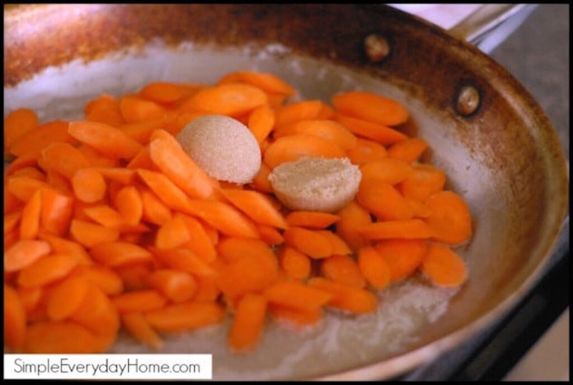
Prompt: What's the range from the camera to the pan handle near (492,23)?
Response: Maybe 21.1 in.

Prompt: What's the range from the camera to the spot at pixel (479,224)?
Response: Maybe 18.9 in.

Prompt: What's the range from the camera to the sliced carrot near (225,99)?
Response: Maybe 19.7 in.

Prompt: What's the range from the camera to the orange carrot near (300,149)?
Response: Maybe 19.1 in.

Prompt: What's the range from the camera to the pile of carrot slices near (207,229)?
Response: Maybe 17.5 in.

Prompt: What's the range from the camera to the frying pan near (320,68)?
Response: Maybe 21.9 in.

